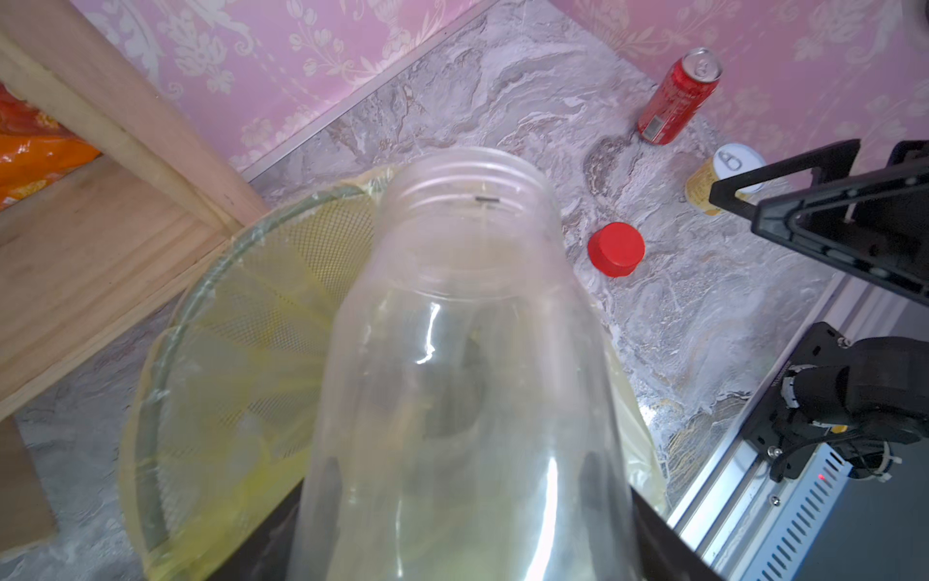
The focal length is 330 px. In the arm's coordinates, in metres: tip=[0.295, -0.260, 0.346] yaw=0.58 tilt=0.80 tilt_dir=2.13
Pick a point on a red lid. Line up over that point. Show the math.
Red lid: at (617, 245)
Spot straight below the gripper: (453, 419)
Error right in the image ≈ 0.225 m
Error up in the image ≈ 0.212 m
Image right, in the arm's axes = (cos(yaw), sin(yaw)) = (cos(0.58), sin(0.58)) = (0.836, 0.548)
Image up, in the arm's axes = (-sin(yaw), cos(yaw)) = (-0.548, 0.836)
Move = error right · image right + error up · image up = 0.225 · (0.836, 0.548) + 0.212 · (-0.548, 0.836) = (0.072, 0.301) m
Target = tip + move = (0.295, -0.260) + (0.072, 0.301) = (0.367, 0.041) m
Distance to move = √(0.072² + 0.301²) = 0.309 m
Lined up before moving (within 0.02 m)? 0.309 ≥ 0.02, so no
